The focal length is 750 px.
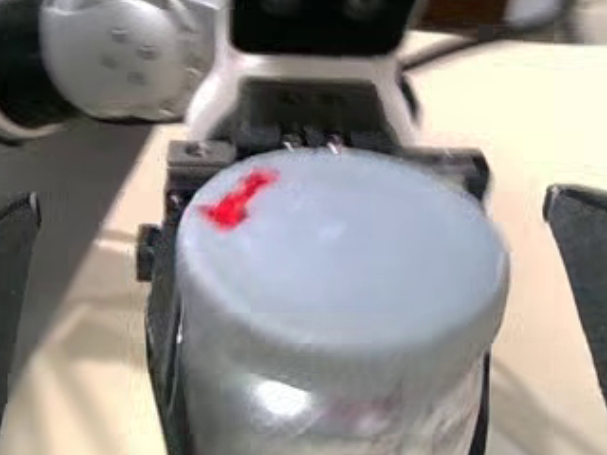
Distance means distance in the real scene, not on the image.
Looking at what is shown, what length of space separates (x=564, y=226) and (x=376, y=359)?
0.033 meters

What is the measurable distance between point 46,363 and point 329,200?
28.6cm

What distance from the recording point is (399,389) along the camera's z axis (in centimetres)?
8.7

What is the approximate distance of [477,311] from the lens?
0.094 metres

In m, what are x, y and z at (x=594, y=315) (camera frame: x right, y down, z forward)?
(0.035, 0.010, 0.094)

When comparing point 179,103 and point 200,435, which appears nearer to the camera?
point 200,435

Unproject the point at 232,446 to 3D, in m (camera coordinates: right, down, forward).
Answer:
(-0.009, 0.026, 0.092)

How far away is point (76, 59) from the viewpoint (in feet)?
0.873

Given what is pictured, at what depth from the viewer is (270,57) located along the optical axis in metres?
0.182

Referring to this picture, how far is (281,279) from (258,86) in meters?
0.109

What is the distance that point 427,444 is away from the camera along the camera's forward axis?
3.71 inches

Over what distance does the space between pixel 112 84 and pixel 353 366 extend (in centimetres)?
21.3

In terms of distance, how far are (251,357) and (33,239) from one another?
0.032 metres

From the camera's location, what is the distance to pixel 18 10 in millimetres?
278

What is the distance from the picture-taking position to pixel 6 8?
0.923 feet

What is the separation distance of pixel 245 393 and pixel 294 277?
0.047ft

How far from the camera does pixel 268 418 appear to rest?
87 millimetres

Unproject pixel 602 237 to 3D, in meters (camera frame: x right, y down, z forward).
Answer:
(0.035, 0.001, 0.093)

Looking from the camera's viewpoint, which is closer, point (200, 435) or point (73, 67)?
point (200, 435)

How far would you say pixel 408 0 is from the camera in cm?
15.9
